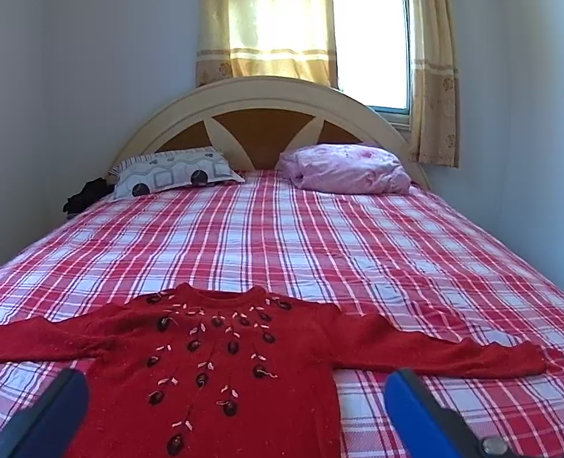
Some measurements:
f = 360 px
Query: depth of the spot at [107, 69]
Give it in mm. A rough figure will do.
Result: 1876 mm.
Query: Are the camera and the spot at [368, 229] separated by more than 1400 mm? Reply YES or NO.
Result: NO.
Query: Measure the spot at [368, 229] to the spot at [508, 198], straight line. Give it in mm. A rough figure will do.
Result: 1604 mm.
Query: Work out how far the spot at [23, 268] is from the camera's viewpoint. Give it in mm. A rough figure will do.
Result: 773 mm.
Query: How far off is the spot at [485, 188] from the spot at [23, 268] in mm? A rough figure will do.
Result: 2514 mm.
